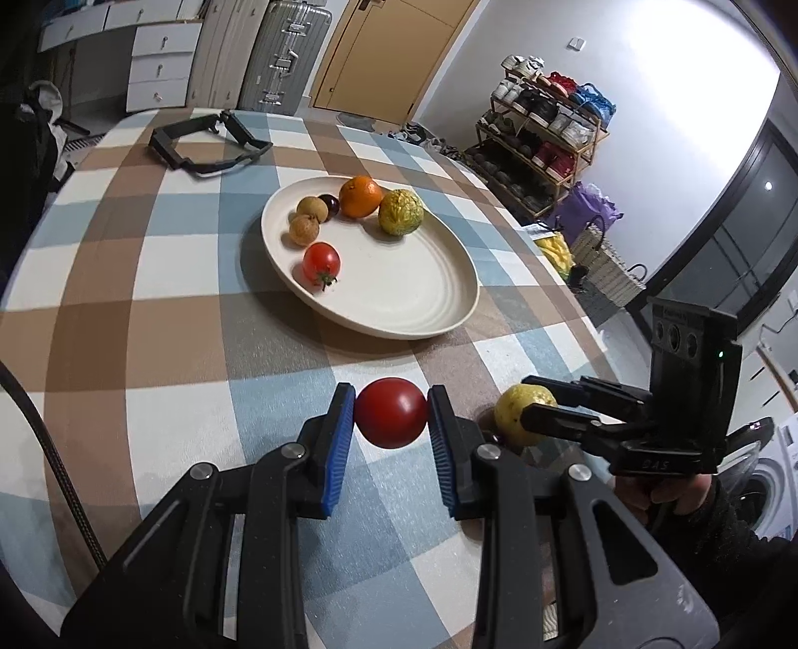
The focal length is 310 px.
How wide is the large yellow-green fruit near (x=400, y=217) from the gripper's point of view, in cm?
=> 4.3cm
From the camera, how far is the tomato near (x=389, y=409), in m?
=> 0.115m
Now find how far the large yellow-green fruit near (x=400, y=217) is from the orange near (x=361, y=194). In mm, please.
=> 43mm
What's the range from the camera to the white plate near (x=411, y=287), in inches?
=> 10.6in
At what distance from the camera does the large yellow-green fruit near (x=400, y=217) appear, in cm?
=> 27.8cm
